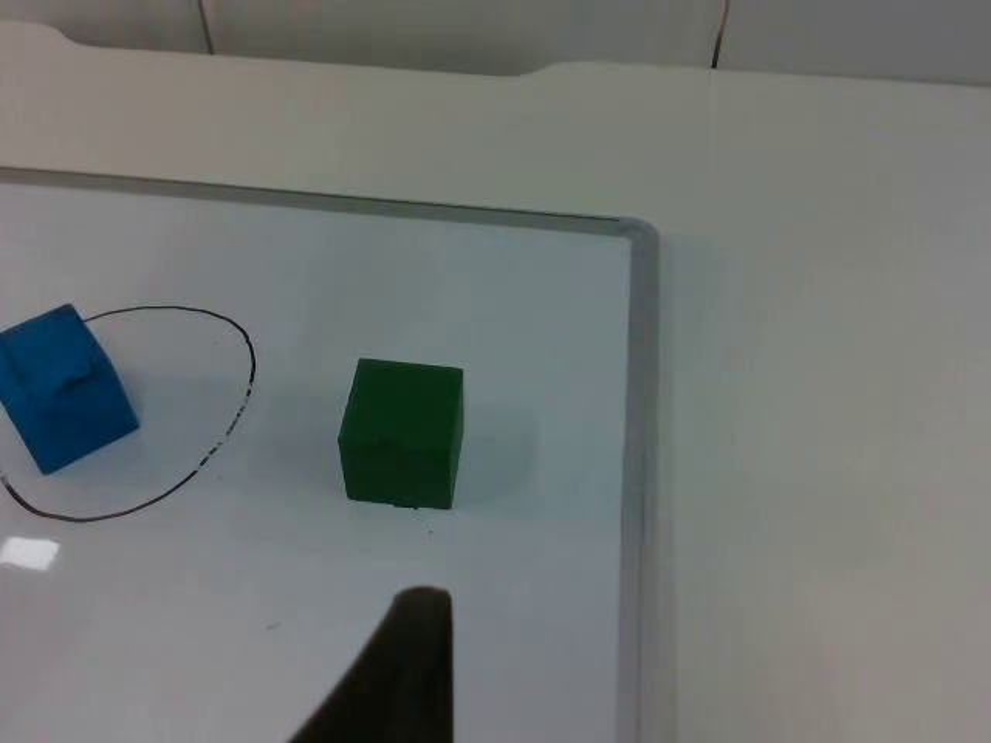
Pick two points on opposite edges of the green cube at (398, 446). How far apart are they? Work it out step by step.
True span ≈ 6.7 cm
Endpoints: (393, 505), (407, 363)
Apparent span = √((407 - 393)² + (505 - 363)²) = 143 px
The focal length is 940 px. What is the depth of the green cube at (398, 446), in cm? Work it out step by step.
Depth = focal length · true span / apparent span = 940 · 6.7 / 143 = 44.0 cm
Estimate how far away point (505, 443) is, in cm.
47.0
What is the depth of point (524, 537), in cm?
43.4
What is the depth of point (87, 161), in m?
0.63
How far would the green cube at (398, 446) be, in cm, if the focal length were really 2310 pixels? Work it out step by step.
Depth = focal length · true span / apparent span = 2310 · 6.7 / 143 = 108.2 cm
